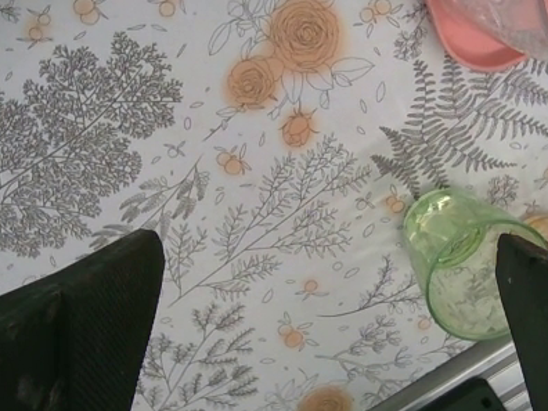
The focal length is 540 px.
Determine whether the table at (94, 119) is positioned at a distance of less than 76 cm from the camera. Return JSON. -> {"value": true}
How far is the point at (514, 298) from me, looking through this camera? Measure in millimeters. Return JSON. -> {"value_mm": 130}
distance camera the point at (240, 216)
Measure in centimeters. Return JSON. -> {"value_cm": 34.8}
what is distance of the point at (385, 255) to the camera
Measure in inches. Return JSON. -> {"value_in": 14.3}
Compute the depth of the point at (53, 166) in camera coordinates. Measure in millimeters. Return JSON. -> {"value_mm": 330}
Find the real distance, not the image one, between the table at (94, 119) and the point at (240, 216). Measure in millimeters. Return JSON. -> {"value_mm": 103}
